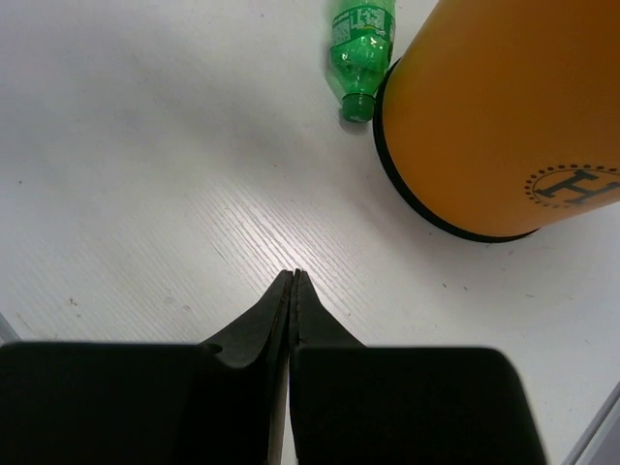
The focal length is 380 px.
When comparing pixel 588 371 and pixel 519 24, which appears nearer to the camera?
pixel 519 24

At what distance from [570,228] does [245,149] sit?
1.144 ft

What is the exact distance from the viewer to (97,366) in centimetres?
3.3

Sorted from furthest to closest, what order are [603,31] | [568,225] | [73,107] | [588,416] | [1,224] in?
[568,225] → [588,416] → [73,107] → [1,224] → [603,31]

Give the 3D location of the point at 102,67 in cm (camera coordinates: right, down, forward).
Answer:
(-18.9, -15.6, 34.1)

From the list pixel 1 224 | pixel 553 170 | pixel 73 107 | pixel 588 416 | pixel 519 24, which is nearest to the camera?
pixel 519 24

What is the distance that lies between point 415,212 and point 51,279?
32.0 cm

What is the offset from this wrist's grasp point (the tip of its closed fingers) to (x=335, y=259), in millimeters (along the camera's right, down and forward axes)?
(29, 2, 195)

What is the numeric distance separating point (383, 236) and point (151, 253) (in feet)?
0.675

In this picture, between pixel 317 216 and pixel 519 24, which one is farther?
pixel 317 216

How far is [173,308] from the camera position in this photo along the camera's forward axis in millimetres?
309

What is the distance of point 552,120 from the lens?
0.213 meters

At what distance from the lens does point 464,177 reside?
29.7 centimetres

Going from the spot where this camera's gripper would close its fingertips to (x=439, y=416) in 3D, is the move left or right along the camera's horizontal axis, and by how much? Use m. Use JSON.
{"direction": "right", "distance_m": 0.017}

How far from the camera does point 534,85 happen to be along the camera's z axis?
20.8 cm

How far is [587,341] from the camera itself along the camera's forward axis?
14.81 inches

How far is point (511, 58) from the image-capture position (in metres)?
0.212

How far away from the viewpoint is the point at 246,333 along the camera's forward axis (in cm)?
8.6

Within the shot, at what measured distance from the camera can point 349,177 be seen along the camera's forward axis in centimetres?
36.4

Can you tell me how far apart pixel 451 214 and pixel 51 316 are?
13.55 inches

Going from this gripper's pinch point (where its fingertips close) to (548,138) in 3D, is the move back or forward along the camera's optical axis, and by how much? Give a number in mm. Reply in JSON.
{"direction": "forward", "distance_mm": 74}

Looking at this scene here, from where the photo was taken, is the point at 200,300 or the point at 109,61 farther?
the point at 109,61

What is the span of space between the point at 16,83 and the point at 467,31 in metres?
0.363

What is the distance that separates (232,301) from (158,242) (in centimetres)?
8.0

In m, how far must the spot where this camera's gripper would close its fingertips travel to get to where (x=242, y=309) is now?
0.183

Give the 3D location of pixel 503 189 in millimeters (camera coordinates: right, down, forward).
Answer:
(144, -37, 282)

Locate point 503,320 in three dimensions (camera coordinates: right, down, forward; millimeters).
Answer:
(186, 79, 363)
